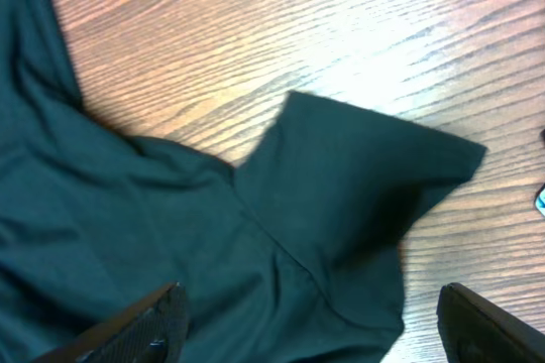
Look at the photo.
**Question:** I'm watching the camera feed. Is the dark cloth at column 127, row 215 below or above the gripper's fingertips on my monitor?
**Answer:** The dark cloth at column 127, row 215 appears above the gripper's fingertips in the photo.

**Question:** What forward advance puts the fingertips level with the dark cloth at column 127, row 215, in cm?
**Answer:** Around 19.0 cm to go.

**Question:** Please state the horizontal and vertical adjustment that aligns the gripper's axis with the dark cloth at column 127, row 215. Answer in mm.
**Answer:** You'd move 173 mm to the left and 85 mm down.

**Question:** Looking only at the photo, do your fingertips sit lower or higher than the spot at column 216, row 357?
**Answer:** In the photo, the fingertips appear higher than the spot at column 216, row 357.

